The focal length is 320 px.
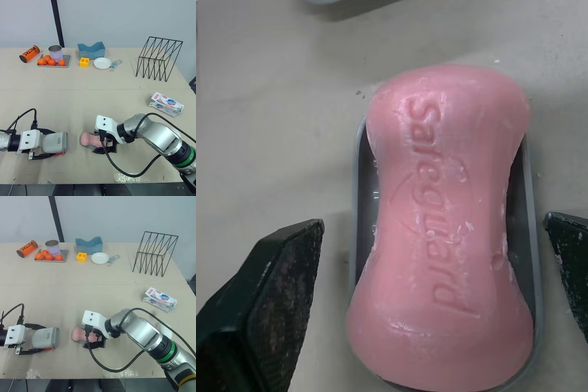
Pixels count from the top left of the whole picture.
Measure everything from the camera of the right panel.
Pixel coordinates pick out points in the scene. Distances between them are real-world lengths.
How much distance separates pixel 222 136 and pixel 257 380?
101 millimetres

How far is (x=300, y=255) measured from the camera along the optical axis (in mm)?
81

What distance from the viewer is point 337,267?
103mm

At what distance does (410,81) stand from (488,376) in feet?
0.237

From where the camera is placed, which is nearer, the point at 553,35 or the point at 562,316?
the point at 562,316

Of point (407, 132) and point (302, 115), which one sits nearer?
point (407, 132)

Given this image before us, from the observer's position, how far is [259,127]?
12.8 cm

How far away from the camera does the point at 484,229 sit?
2.90 inches

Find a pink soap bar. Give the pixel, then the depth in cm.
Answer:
(446, 224), 7.4 cm

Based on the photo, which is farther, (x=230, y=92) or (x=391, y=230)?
(x=230, y=92)

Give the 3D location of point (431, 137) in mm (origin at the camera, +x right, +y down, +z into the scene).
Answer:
(10, -14, 76)

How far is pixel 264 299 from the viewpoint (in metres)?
0.062

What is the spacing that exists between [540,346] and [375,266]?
0.052 metres

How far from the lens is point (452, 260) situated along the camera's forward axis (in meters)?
0.072

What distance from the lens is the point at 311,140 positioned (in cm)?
12.0

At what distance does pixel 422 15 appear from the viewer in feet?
0.404

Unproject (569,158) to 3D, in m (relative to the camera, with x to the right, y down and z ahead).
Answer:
(0.056, -0.012, 0.097)
